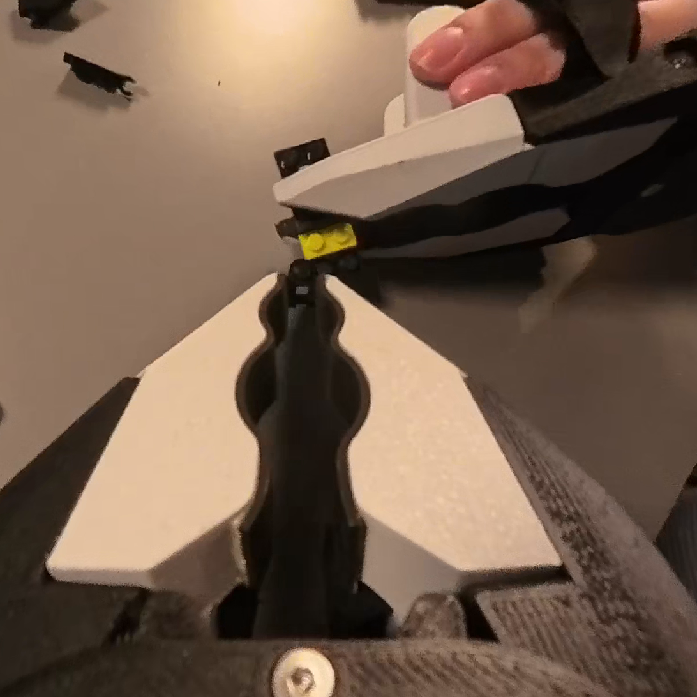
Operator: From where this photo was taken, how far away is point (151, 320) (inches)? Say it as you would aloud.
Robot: six inches
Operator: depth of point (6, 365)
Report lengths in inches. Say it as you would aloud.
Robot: five inches
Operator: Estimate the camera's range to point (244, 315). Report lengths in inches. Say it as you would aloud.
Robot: four inches
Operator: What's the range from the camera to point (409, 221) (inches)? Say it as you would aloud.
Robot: seven inches
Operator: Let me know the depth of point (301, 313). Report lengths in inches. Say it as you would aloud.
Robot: seven inches
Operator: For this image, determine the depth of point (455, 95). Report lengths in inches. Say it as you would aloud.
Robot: five inches
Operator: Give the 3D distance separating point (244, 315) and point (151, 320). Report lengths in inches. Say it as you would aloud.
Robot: two inches
